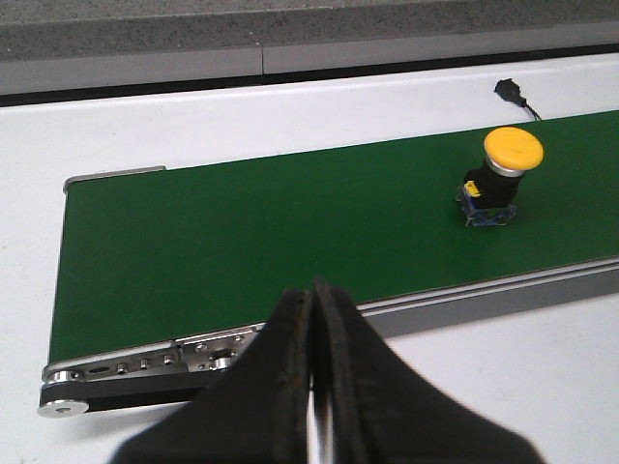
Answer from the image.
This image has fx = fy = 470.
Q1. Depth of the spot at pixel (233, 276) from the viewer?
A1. around 33.3 centimeters

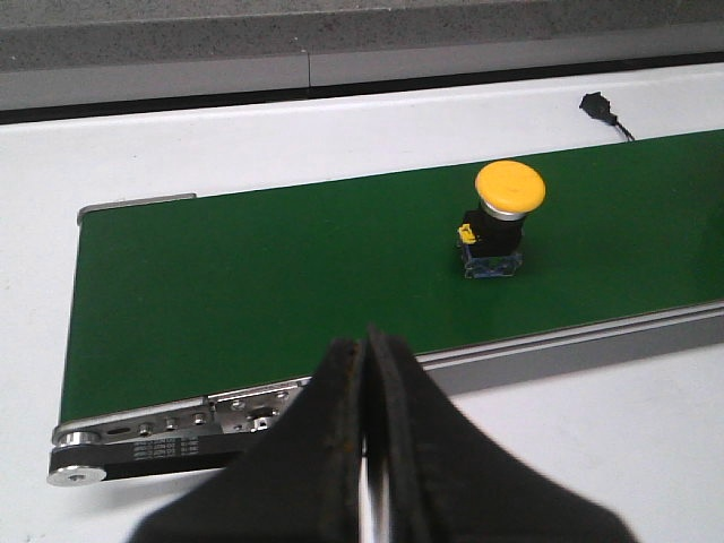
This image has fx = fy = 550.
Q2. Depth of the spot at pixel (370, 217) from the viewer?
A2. around 38.7 centimeters

